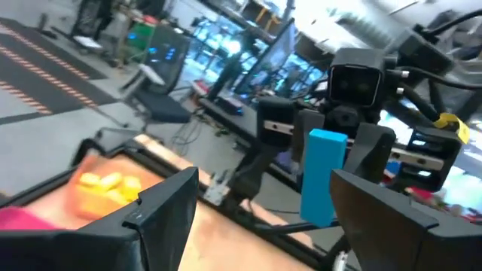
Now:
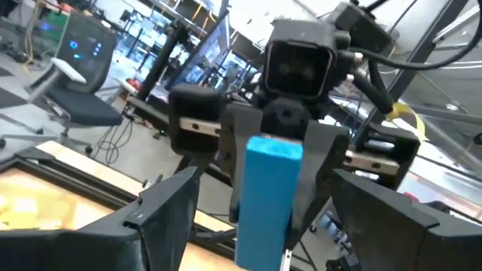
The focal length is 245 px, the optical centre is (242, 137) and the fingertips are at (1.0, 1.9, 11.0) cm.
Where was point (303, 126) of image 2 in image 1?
[356, 126]
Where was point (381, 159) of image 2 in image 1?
[427, 156]
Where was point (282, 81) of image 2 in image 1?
[342, 94]
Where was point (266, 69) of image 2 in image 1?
[329, 85]
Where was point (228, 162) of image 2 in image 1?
[298, 154]
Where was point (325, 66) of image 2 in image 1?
[376, 82]
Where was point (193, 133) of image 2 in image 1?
[272, 132]
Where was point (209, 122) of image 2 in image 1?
[285, 123]
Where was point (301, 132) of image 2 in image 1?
[355, 131]
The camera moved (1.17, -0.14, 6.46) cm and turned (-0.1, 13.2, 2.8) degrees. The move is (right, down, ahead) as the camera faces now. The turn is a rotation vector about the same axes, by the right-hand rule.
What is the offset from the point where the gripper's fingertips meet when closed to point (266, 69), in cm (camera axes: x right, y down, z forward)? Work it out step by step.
In image 1: (329, 85)
Lens distortion: small
Without the rotation = (329, 85) rotated by (0.1, -13.2, -2.8) degrees = (267, 85)
Shift in y = 85 - 69 = 16 px
Pixels from centre = 85 - 137 = -52 px
Depth = (focal length * move down - pixels from centre * move ahead) / shift = (245 * (-0.14) - (-52) * 6.46) / 16 = (-34.3 - (-335.92)) / 16 = 301.62 / 16 = 18.9 cm
Right of the camera = (x - centre x) * depth / focal length = (266 - 242) * 18.9 / 245 = 1.9 cm
Down from the camera = (y - centre y) * depth / focal length = (69 - 137) * 18.9 / 245 = -5.2 cm
From the fingertips = (right, down, depth) - fingertips = (1.9, -5.2, 18.9) - (1.0, 1.9, 11.0) = (0.9, -7.1, 7.9) cm
Is that point where the fingertips would close? no
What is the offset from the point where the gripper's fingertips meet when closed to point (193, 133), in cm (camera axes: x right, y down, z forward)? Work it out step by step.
In image 1: (272, 132)
Lens distortion: small
Without the rotation = (272, 132) rotated by (0.1, -13.2, -2.8) degrees = (215, 132)
Shift in x = 215 - 193 = 22 px
Pixels from centre = 215 - 242 = -27 px
Depth = (focal length * move right - pixels from centre * move ahead) / shift = (245 * 1.17 - (-27) * 6.46) / 22 = (286.65 - (-174.42)) / 22 = 461.07 / 22 = 21.0 cm
Right of the camera = (x - centre x) * depth / focal length = (193 - 242) * 21.0 / 245 = -4.2 cm
Down from the camera = (y - centre y) * depth / focal length = (133 - 137) * 21.0 / 245 = -0.3 cm
From the fingertips = (right, down, depth) - fingertips = (-4.2, -0.3, 21.0) - (1.0, 1.9, 11.0) = (-5.2, -2.2, 10.0) cm
Is that point where the fingertips would close? no
